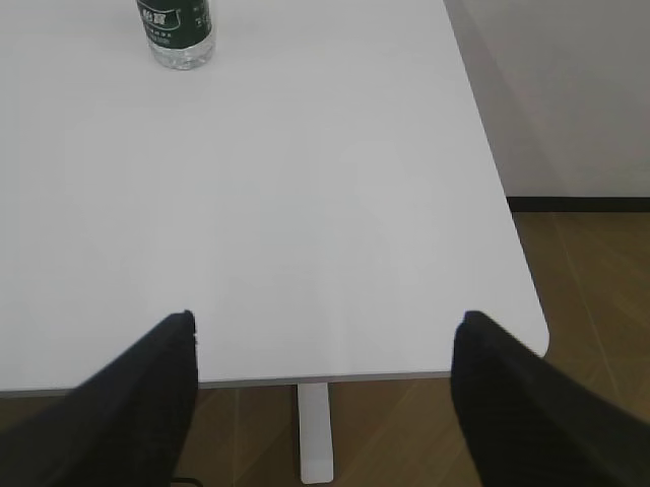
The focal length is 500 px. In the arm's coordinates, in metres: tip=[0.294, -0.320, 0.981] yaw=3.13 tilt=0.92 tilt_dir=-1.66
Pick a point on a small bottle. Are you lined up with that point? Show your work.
Small bottle: pixel (177, 24)
Spot straight below the gripper: (264, 469)
Offset right in the picture ≈ -0.096 m
Offset up in the picture ≈ 0.304 m
Picture right, in the arm's axes = (cos(yaw), sin(yaw)) = (cos(3.13), sin(3.13)) = (-1.000, 0.012)
Picture up, in the arm's axes = (-sin(yaw), cos(yaw)) = (-0.012, -1.000)
Move = offset right × picture right + offset up × picture up = -0.096 × (-1.000, 0.012) + 0.304 × (-0.012, -1.000) = (0.092, -0.305) m
Goal = tip + move = (0.294, -0.320) + (0.092, -0.305) = (0.386, -0.625) m
Distance to move = √(0.092² + (-0.305)²) = 0.319 m
Lined up (within 0.02 m)? 0.319 ≥ 0.02, so no
